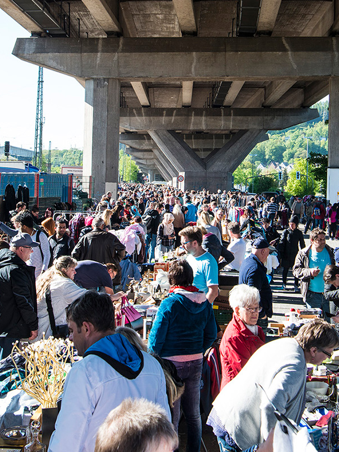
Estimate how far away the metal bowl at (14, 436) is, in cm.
374.2
